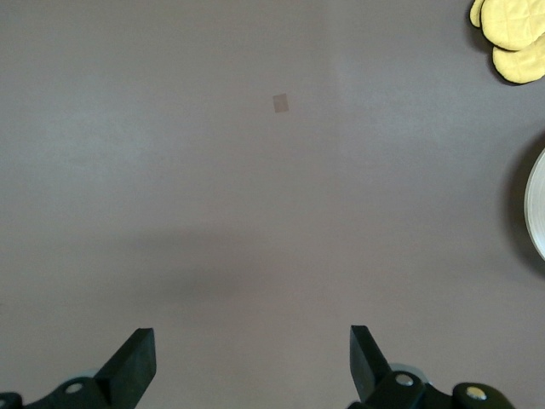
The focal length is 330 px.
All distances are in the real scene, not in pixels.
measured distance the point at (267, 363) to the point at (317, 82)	52 centimetres
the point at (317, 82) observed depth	56 centimetres
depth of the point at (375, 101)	56 centimetres
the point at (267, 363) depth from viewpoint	63 centimetres
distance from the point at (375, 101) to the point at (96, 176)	52 centimetres
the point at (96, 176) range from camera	61 centimetres
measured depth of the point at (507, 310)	58 centimetres
